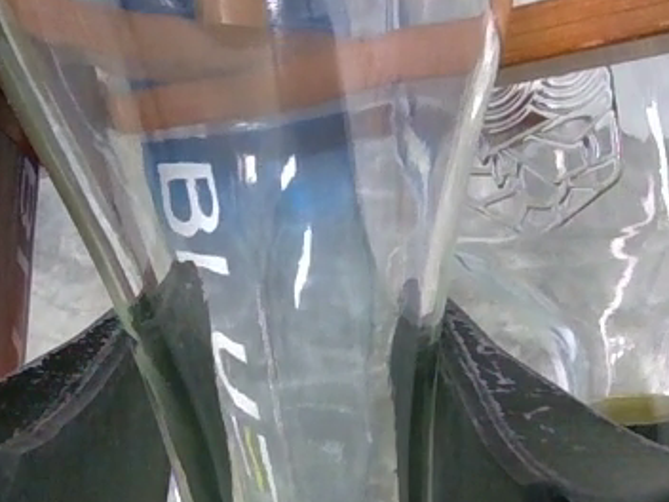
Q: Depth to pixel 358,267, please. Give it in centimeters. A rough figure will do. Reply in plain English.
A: 10cm or so.
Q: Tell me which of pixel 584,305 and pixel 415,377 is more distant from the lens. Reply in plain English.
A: Pixel 584,305, it's more distant.
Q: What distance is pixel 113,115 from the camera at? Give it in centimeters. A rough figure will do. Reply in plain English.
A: Roughly 10cm.
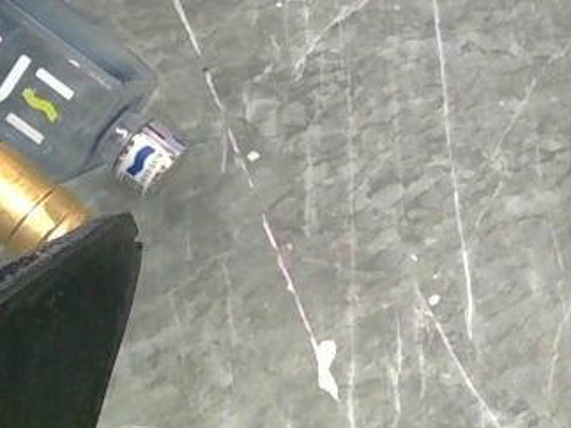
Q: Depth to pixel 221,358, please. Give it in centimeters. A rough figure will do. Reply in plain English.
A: 42cm or so.
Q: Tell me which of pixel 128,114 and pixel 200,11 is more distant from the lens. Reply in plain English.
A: Pixel 200,11, it's more distant.
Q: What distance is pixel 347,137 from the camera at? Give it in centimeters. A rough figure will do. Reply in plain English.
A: Roughly 50cm.
